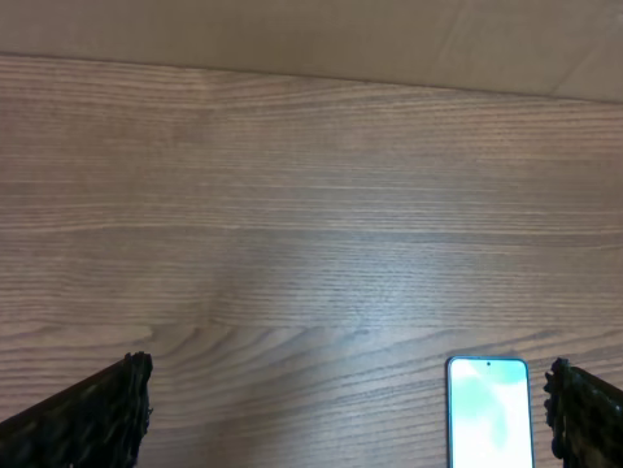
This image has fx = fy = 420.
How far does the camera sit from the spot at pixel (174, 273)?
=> 389 millimeters
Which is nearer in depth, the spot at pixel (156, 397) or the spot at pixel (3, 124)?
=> the spot at pixel (156, 397)
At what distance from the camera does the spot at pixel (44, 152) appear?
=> 413 millimeters
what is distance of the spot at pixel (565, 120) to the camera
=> 444 millimeters
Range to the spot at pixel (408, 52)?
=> 401 millimeters
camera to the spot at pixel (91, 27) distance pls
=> 399 millimeters
